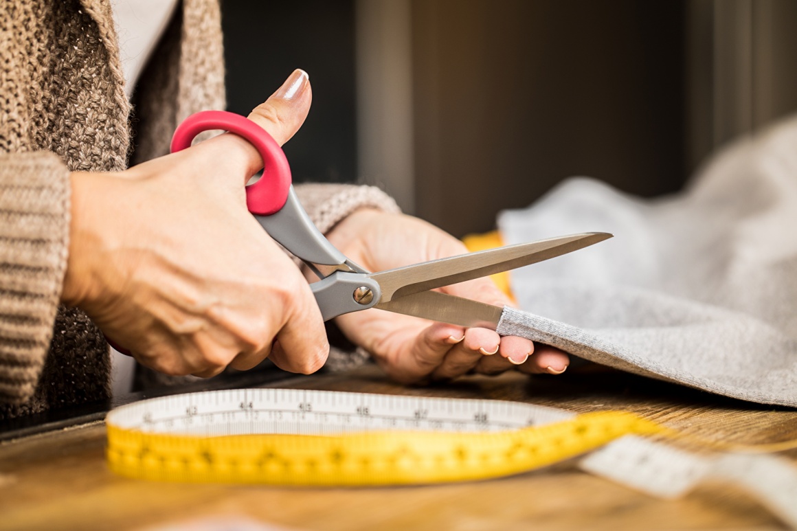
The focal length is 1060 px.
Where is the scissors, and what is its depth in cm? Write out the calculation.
Position in the image: (343, 270)
Opposite edges: (171, 150), (502, 310)
Size in pixels = √((502 − 171)² + (310 − 150)²) = 368 px
Actual size ≈ 17.0 cm
Distance = focal length × actual size ÷ size in pixels = 1060 × 17.0 ÷ 368 = 49.0 cm
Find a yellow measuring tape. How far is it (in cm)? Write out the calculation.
Position in the image: (350, 437)
Opposite edges: (110, 441), (665, 429)
Size in pixels = √((665 − 110)² + (441 − 429)²) = 555 px
Actual size ≈ 21.5 cm
Distance = focal length × actual size ÷ size in pixels = 1060 × 21.5 ÷ 555 = 41.1 cm
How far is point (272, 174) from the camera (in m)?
0.470
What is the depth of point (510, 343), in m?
0.504
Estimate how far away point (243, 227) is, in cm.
44.2
